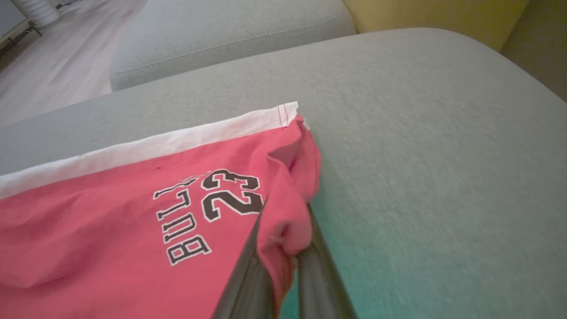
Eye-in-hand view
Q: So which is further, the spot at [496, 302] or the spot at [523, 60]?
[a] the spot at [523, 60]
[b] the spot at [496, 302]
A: a
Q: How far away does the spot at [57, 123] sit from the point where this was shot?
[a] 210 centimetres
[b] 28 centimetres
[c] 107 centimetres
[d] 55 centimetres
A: b
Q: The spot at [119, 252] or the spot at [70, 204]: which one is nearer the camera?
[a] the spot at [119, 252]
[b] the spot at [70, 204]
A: a
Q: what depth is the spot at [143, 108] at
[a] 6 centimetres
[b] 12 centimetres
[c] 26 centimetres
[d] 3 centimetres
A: c
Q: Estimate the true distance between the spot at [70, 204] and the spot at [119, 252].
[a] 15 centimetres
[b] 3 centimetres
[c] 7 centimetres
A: c
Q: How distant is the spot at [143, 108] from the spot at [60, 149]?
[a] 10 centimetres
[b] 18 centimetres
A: a
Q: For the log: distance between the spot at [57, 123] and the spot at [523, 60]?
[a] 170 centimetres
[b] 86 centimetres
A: b
